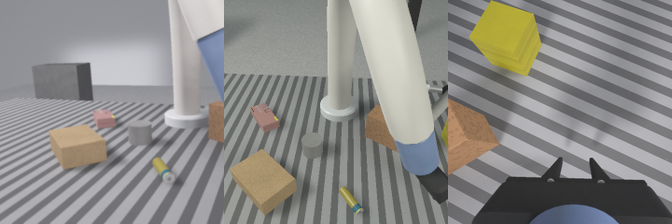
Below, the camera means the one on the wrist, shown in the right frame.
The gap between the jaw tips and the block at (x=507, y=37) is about 14.4 centimeters.
